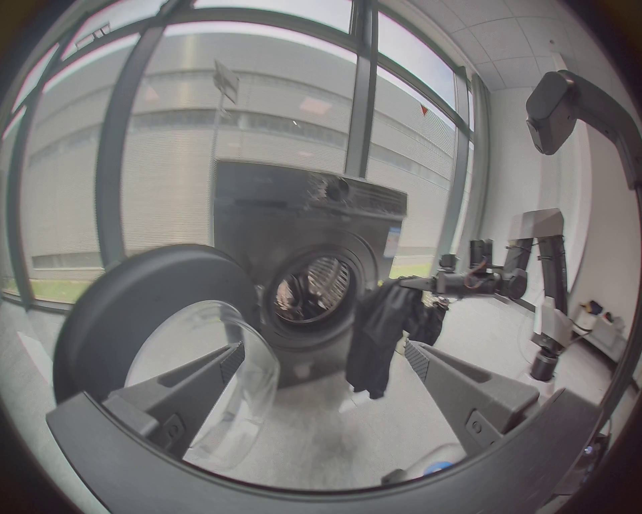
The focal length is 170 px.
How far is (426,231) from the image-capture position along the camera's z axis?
66.70 inches

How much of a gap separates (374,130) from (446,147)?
110.5cm

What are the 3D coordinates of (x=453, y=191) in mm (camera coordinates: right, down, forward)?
(1562, -771, 1653)

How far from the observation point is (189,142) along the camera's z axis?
697mm

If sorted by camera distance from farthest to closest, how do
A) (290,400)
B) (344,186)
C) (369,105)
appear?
(369,105) → (290,400) → (344,186)

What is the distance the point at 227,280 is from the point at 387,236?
490 millimetres

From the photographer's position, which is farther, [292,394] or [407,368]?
[407,368]

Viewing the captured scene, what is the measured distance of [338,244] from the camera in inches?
19.81

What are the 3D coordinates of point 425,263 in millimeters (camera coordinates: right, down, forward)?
(1252, 83, 1881)

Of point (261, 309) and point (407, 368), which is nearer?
point (261, 309)

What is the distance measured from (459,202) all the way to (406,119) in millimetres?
1128

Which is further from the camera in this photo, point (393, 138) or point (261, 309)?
point (393, 138)

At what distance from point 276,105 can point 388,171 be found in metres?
0.927

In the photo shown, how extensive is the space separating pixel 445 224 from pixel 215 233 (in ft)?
7.473

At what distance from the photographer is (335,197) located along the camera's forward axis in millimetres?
433

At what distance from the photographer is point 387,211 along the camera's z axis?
516 mm

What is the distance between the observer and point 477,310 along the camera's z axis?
4.545 ft

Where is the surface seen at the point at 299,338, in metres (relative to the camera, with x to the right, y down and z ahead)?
(-0.072, 0.281, 0.562)

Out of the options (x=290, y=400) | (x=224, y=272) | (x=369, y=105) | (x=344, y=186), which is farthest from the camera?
(x=369, y=105)

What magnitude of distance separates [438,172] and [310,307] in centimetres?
184.5

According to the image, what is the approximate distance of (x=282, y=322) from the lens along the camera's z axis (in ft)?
1.745

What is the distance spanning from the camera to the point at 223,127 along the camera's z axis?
0.745 metres

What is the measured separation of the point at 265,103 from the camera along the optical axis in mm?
782
